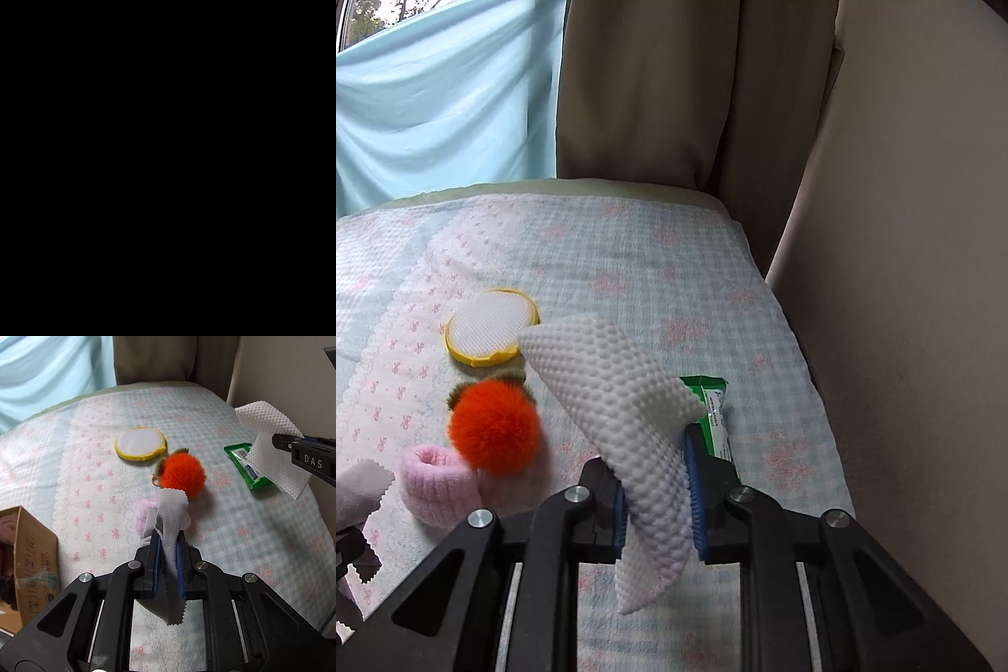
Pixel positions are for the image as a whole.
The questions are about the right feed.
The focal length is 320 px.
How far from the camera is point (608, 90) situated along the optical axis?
0.495 metres

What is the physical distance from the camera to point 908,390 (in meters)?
0.324

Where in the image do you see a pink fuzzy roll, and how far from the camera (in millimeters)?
(438, 484), 150 millimeters

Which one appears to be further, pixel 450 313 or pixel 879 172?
pixel 879 172

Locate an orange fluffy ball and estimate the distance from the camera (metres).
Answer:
[494,432], 0.178 metres

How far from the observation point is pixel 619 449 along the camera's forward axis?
84 mm

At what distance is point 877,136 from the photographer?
35.0cm

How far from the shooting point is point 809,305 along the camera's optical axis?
588 millimetres

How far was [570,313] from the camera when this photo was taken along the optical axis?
33.4cm

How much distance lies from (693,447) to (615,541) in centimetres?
4.2

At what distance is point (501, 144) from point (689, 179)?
0.579 meters

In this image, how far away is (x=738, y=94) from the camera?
504 millimetres

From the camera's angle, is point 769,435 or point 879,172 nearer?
point 769,435

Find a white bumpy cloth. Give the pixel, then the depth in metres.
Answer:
(624, 414), 0.090 metres

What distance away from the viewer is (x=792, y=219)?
65.0cm

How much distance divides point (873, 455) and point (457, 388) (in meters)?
0.503

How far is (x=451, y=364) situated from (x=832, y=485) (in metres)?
0.382

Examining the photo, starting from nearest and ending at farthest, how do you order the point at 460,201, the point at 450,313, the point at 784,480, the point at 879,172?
the point at 784,480, the point at 450,313, the point at 879,172, the point at 460,201

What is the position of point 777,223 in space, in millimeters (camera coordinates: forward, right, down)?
(680, 249, -264)

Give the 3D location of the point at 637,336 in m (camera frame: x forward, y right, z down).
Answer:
(0.323, -0.036, 0.000)
